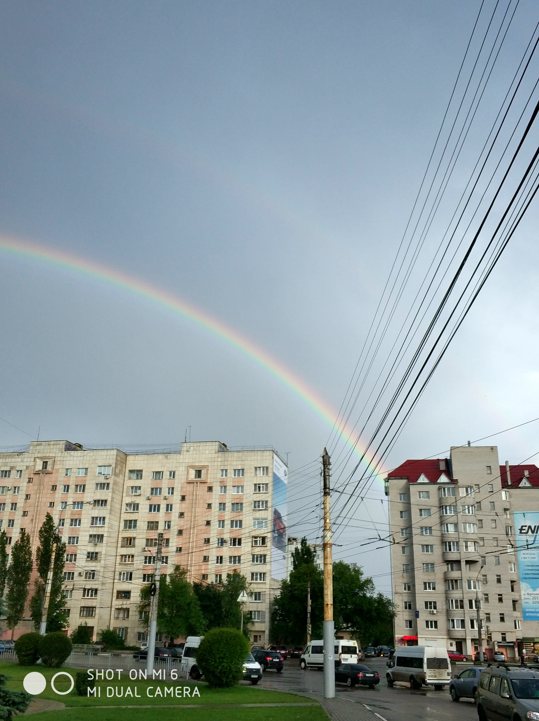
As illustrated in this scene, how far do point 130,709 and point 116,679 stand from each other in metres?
12.5

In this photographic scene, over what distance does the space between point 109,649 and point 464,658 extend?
42.7m

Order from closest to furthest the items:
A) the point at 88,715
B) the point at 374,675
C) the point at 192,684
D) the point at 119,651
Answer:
the point at 88,715
the point at 192,684
the point at 374,675
the point at 119,651

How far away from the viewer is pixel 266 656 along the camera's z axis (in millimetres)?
48312

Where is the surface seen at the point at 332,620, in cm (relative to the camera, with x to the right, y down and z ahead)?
(267, 1103, 2594)

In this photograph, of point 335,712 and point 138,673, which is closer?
point 335,712

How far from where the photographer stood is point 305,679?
40594 millimetres

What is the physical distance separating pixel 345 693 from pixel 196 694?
9.34 meters

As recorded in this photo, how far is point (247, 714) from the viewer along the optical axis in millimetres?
20312

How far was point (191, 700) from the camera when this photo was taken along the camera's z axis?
2509cm

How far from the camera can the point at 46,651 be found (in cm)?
3625

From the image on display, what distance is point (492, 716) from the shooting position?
18109mm

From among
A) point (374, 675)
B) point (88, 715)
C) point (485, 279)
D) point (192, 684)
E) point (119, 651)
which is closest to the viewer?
point (485, 279)

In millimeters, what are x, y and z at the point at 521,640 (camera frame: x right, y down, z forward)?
(28332, 31515, 68750)

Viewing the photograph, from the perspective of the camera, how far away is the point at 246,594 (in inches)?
3103

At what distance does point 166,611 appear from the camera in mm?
69938

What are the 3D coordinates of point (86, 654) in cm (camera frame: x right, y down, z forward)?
(-1291, 2066, 4300)

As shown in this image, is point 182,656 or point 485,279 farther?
point 182,656

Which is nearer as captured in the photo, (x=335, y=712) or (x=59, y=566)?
(x=335, y=712)

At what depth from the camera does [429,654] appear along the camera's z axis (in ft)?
120

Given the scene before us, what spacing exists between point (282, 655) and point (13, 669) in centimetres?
3978

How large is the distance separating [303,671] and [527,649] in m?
32.0

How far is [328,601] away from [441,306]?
17.3 metres
